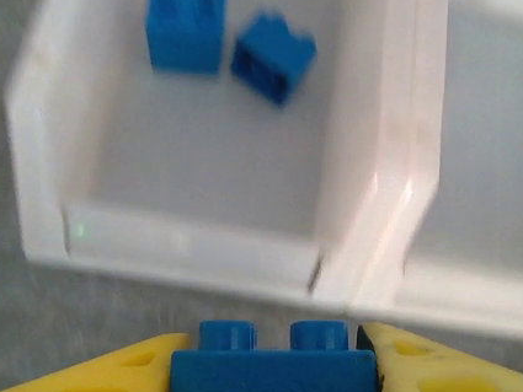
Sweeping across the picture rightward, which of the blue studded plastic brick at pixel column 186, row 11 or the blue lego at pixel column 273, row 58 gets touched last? the blue lego
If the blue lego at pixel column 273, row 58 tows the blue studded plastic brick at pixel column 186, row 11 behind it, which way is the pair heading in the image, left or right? right
